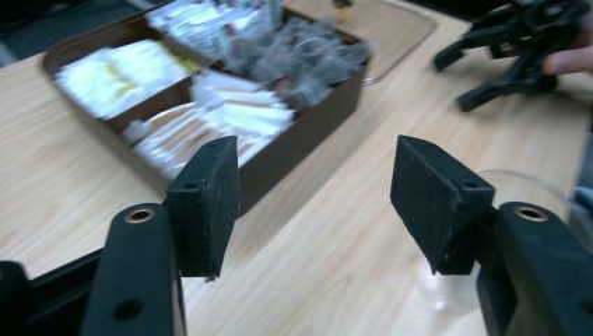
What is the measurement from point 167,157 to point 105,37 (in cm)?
20.6

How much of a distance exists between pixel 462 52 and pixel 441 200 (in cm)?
38.6

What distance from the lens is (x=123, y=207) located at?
10.34 inches

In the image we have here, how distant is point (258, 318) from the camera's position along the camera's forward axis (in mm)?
211

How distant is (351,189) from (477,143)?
160 mm

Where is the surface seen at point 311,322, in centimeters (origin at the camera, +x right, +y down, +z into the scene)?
(1.0, 10.8, 21.1)

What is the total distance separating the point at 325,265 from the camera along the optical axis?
0.24 metres

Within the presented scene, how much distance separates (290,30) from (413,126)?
0.18m

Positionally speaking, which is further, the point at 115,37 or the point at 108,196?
the point at 115,37

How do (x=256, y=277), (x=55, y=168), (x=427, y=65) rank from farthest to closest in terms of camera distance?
1. (x=427, y=65)
2. (x=55, y=168)
3. (x=256, y=277)

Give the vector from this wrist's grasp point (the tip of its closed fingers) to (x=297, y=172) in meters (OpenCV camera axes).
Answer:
(-0.009, -0.003, 0.179)

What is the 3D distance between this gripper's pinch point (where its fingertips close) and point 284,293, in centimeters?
13.9

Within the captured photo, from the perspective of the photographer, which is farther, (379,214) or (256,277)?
(379,214)

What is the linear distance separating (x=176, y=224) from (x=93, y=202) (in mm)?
238

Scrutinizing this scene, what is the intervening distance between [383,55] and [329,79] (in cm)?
18.8

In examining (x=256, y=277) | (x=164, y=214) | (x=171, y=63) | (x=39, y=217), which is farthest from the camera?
(x=171, y=63)

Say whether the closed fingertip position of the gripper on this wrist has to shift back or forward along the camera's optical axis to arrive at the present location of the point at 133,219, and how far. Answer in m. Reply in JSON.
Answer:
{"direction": "back", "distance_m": 0.039}

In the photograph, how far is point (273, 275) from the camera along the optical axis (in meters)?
0.23

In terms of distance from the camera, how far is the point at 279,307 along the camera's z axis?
21.7 centimetres

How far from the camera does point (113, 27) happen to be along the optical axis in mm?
338

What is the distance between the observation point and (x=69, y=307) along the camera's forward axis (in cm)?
6.4

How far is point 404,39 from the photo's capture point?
458mm

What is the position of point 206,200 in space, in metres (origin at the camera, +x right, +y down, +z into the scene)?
(-0.023, 0.008, 0.077)

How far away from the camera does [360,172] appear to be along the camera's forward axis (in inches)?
11.61

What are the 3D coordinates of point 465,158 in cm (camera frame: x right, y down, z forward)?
(17.4, -1.0, 31.3)

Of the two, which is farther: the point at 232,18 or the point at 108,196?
the point at 232,18

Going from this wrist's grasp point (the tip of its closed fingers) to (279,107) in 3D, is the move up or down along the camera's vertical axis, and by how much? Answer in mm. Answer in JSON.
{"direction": "up", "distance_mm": 62}
